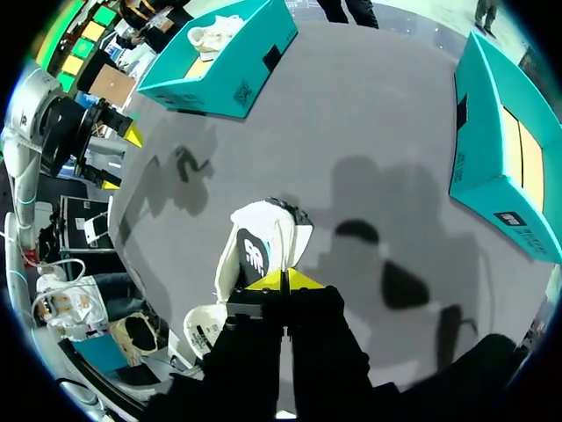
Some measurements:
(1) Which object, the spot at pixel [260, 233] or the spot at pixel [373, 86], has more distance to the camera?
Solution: The spot at pixel [373, 86]
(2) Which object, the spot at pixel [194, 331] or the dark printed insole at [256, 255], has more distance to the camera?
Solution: The dark printed insole at [256, 255]
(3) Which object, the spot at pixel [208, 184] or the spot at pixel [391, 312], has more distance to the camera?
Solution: The spot at pixel [208, 184]
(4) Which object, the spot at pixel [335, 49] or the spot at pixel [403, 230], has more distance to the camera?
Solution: The spot at pixel [335, 49]
